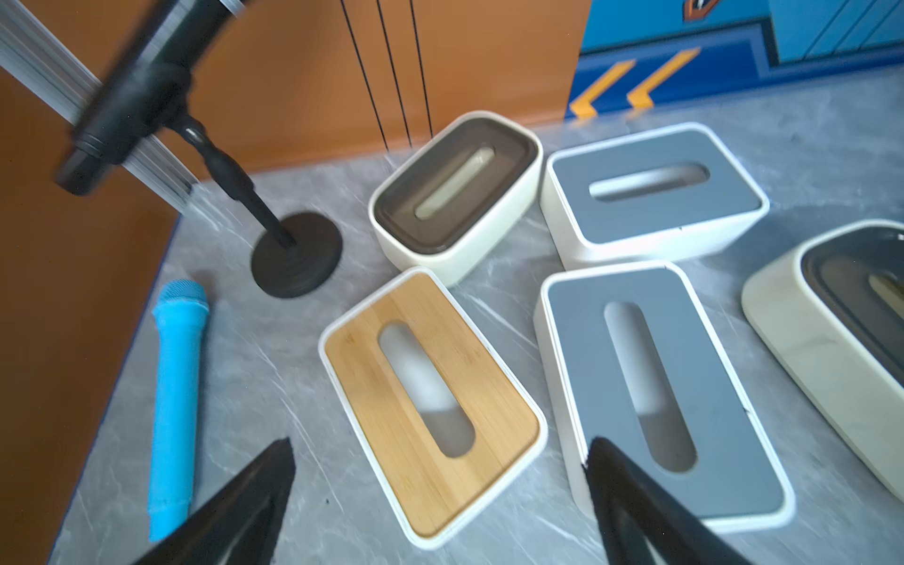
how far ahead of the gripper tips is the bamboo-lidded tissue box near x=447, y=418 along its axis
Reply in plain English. Roughly 11.7 cm ahead of the tips.
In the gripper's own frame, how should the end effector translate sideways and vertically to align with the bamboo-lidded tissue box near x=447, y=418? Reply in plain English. Shift 0.4 cm right and 12.2 cm down.
